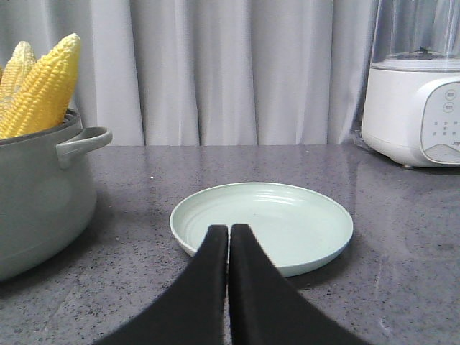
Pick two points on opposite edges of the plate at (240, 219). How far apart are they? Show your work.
Physical span ≈ 19.4 cm
Opposite edges: (176, 205), (347, 243)
Span in pixels = √((347 − 176)² + (243 − 205)²) = 175 px
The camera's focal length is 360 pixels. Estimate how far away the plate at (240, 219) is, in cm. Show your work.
Depth = focal length × physical span ÷ span in pixels = 360 × 19.4 ÷ 175 = 39.9 cm
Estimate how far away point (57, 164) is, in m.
0.333
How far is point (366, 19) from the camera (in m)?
0.701
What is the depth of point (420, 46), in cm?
62.7
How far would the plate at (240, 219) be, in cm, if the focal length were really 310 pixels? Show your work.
Depth = focal length × physical span ÷ span in pixels = 310 × 19.4 ÷ 175 = 34.4 cm
